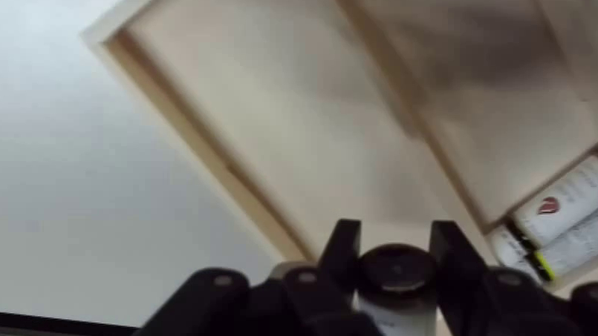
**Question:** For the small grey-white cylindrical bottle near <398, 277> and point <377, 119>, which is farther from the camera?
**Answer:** point <377, 119>

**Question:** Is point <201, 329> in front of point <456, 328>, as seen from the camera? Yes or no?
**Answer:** yes

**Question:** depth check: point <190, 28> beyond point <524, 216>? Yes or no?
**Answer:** no

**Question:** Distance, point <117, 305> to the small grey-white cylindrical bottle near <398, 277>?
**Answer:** 8.6 in

